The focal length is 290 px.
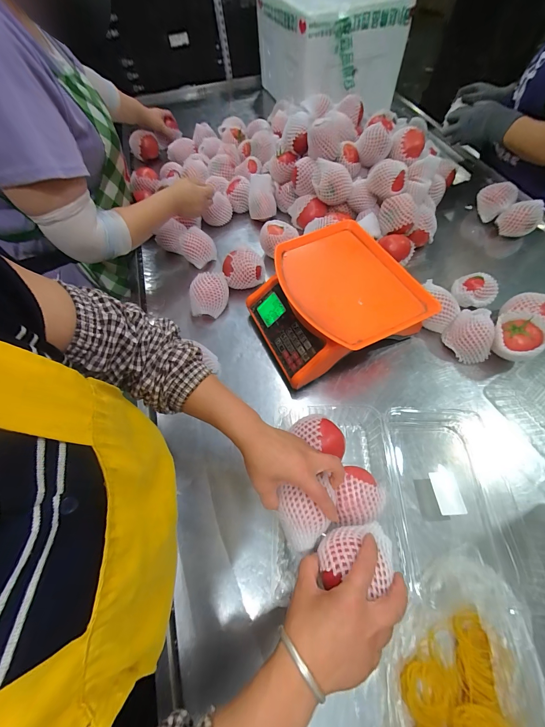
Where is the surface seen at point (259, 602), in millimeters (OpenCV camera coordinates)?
(-18, 334, 404)

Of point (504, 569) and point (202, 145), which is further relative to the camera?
point (202, 145)

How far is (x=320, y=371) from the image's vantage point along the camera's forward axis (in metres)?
0.53

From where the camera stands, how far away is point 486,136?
0.82 metres

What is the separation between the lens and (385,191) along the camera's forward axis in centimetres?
66.4

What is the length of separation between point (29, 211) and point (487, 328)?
81.2 cm

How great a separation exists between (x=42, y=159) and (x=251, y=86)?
1.34 meters

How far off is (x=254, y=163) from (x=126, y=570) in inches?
38.35

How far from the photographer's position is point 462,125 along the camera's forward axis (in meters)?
0.78

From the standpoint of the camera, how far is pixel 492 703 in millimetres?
330

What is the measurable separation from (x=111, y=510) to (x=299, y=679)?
23.4 centimetres

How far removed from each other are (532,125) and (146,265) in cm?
95.9

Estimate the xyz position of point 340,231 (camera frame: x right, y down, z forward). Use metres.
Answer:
(0.144, -0.278, 0.611)

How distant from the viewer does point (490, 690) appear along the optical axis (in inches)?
13.22

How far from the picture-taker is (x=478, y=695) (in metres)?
0.34

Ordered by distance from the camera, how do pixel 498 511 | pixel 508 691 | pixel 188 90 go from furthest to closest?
1. pixel 188 90
2. pixel 498 511
3. pixel 508 691

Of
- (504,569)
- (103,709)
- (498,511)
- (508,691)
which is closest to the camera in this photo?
(103,709)

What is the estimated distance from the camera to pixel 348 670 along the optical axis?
0.27 metres

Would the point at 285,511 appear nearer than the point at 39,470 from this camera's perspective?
No

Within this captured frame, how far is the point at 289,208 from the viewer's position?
0.81 metres

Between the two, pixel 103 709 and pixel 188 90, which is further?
pixel 188 90

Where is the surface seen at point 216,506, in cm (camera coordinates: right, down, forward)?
(-9.2, 23.7, 47.9)

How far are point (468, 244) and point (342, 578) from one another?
882 mm
